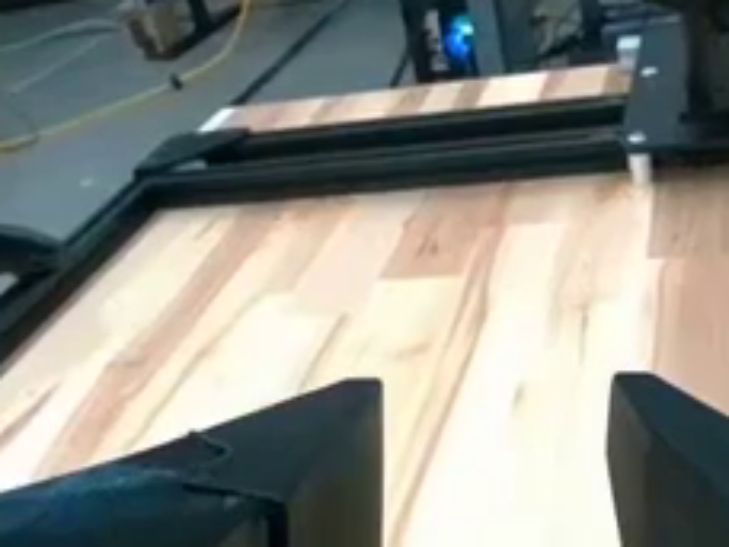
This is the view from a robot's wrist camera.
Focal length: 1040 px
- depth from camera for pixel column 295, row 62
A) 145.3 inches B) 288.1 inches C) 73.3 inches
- A
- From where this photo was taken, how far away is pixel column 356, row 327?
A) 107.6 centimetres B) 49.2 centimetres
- B
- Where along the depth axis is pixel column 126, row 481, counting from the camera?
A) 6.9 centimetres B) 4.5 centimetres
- A
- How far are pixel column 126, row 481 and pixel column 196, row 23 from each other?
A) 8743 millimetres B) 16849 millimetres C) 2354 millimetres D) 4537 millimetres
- D
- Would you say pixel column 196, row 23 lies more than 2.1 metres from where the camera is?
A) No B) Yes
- B
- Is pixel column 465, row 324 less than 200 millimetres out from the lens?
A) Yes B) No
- B
